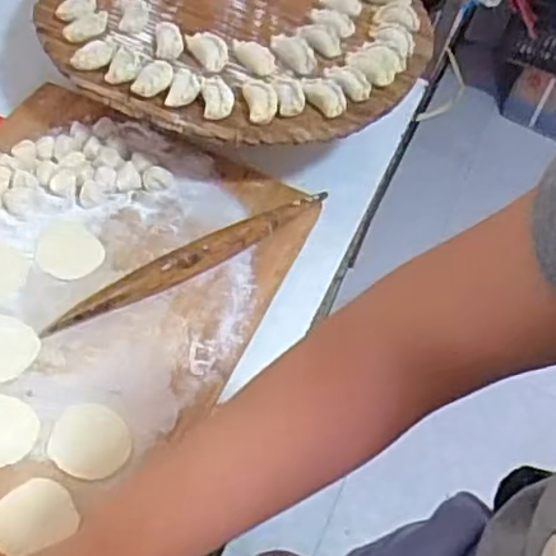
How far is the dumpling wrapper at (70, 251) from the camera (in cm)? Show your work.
Endpoints: (35, 251), (105, 251)
Physical size ≈ 7.1 cm
Apparent size = 105 - 35 = 70 px
Focal length ≈ 750 px
Depth = focal length × physical size / apparent size = 750 × 7.1 / 70 = 76.1 cm
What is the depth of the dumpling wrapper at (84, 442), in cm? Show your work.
Endpoints: (47, 442), (132, 442)
Physical size ≈ 7.2 cm
Apparent size = 132 - 47 = 85 px
Depth = focal length × physical size / apparent size = 750 × 7.2 / 85 = 63.5 cm
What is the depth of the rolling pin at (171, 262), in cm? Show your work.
Endpoints: (42, 330), (327, 194)
Physical size ≈ 31.8 cm
Apparent size = √((327 - 42)² + (330 - 194)²) = 316 px
Depth = focal length × physical size / apparent size = 750 × 31.8 / 316 = 75.5 cm
